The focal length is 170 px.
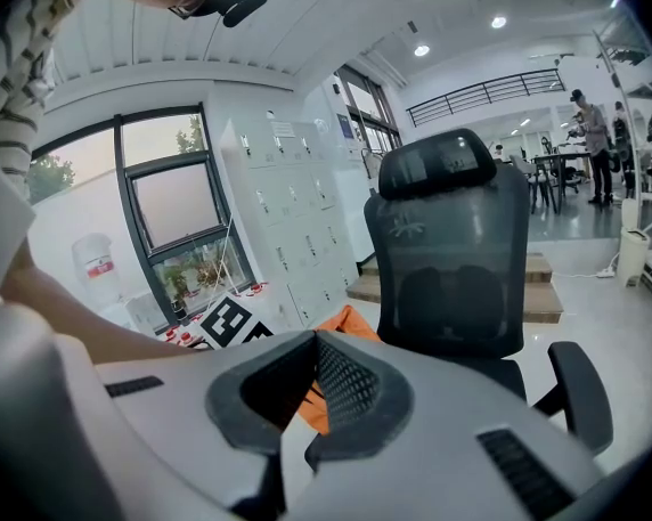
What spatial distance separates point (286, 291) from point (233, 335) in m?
1.180

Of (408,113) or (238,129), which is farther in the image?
(408,113)

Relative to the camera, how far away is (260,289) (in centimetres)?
142.4

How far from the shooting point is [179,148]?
3.967 feet

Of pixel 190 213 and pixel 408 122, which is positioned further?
pixel 408 122

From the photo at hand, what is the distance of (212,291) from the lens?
162.1cm

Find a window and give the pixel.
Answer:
(174, 204)

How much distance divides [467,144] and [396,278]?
45.9 centimetres

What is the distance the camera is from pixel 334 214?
1.641m

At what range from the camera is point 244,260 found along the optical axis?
176.7 cm

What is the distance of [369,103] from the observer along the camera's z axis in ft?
11.327

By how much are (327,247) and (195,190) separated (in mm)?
1500

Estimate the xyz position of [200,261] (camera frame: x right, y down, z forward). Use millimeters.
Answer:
(-1280, 28, 1519)

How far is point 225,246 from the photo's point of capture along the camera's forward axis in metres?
1.673

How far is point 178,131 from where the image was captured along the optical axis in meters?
1.161

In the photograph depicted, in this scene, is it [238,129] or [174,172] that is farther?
[174,172]

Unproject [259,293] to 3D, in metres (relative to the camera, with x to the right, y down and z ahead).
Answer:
(-0.556, 0.282, 1.380)

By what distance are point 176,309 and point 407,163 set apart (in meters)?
1.991
